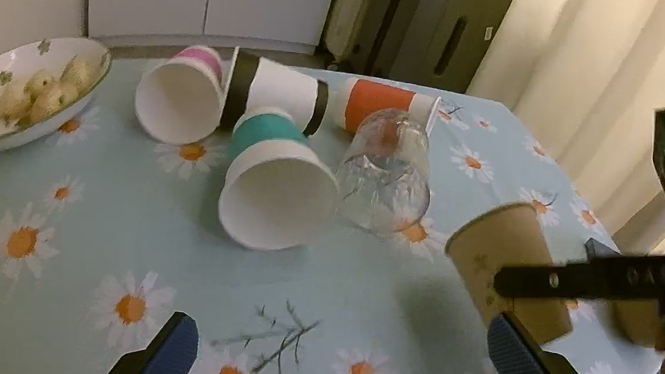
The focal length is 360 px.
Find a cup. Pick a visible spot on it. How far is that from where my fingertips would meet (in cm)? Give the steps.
Where the fingertips would meet: at (343, 309), depth ≈ 13.1 cm
Cup: at (279, 191), depth ≈ 21.9 cm
Forward = object depth - fingertip depth = 21.9 - 13.1 = 8.8 cm
Right of the fingertips ≈ -4.0 cm
Down from the fingertips ≈ -4.9 cm
Total distance = sqrt(forward^2 + right^2 + down^2) = sqrt(8.8^2 + (-4.0)^2 + (-4.9)^2) = 10.8 cm
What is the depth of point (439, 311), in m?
0.25
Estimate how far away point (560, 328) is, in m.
0.17
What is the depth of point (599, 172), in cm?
80.6
